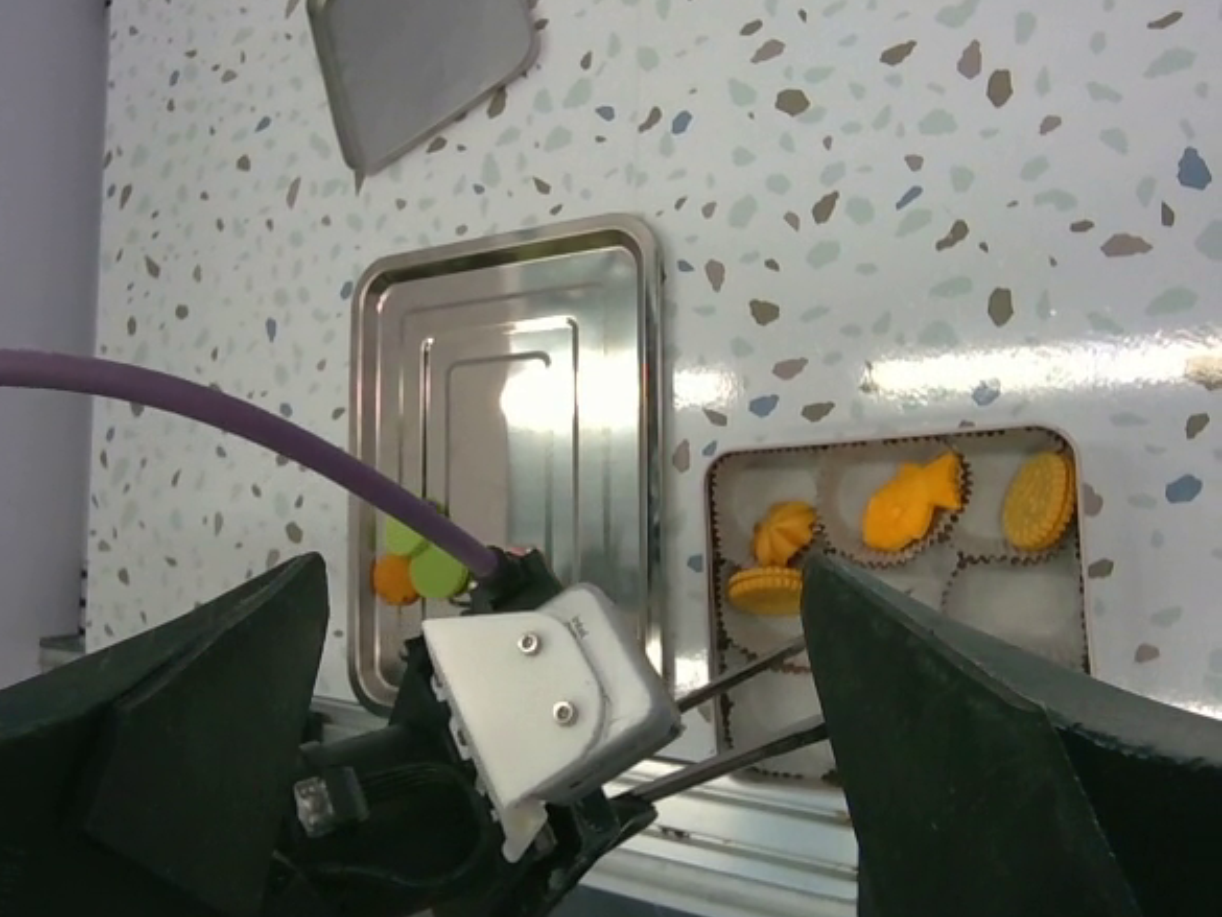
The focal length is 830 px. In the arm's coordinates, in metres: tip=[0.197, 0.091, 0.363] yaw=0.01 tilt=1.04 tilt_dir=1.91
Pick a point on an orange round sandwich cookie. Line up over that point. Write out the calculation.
Orange round sandwich cookie: at (1043, 494)
Where the gripper would land: (878, 552)
Error right in the picture: about 0.082 m
Error up in the picture: about 0.027 m
Picture right, in the arm's axes = (cos(yaw), sin(yaw)) = (cos(0.01), sin(0.01)) = (1.000, 0.010)
Picture up, in the arm's axes = (-sin(yaw), cos(yaw)) = (-0.010, 1.000)
Move = error right * picture right + error up * picture up = 0.082 * (1.000, 0.010) + 0.027 * (-0.010, 1.000) = (0.082, 0.028) m
New position = tip + move = (0.197, 0.091) + (0.082, 0.028) = (0.279, 0.119) m
Distance to move = sqrt(0.082^2 + 0.028^2) = 0.087 m
Lined up before the move (within 0.02 m)? 0.087 >= 0.02, so no
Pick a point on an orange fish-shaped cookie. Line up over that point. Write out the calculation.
Orange fish-shaped cookie: at (899, 514)
Where the gripper would land: (878, 552)
Error right in the picture: about 0.016 m
Error up in the picture: about 0.019 m
Picture right, in the arm's axes = (cos(yaw), sin(yaw)) = (cos(0.01), sin(0.01)) = (1.000, 0.010)
Picture up, in the arm's axes = (-sin(yaw), cos(yaw)) = (-0.010, 1.000)
Move = error right * picture right + error up * picture up = 0.016 * (1.000, 0.010) + 0.019 * (-0.010, 1.000) = (0.016, 0.019) m
New position = tip + move = (0.197, 0.091) + (0.016, 0.019) = (0.213, 0.110) m
Distance to move = sqrt(0.016^2 + 0.019^2) = 0.025 m
Lined up before the move (within 0.02 m)? 0.025 >= 0.02, so no
